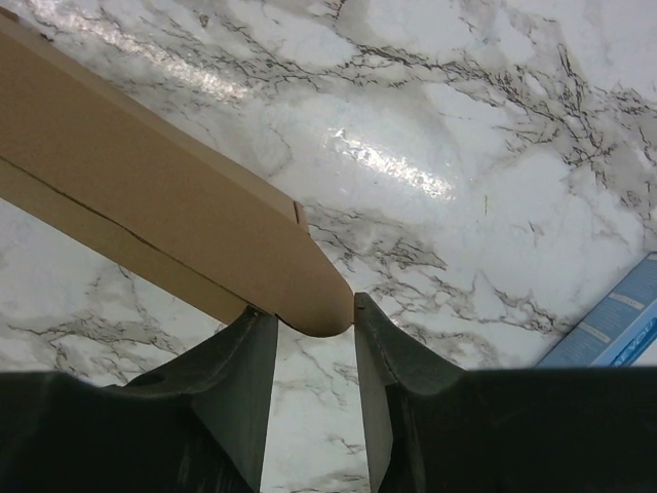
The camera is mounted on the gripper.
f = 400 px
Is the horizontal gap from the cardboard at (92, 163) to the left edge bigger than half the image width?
no
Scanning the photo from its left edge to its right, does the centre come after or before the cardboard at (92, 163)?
after
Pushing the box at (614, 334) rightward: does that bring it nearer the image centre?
no
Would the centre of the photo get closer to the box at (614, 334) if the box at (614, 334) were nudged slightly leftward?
yes
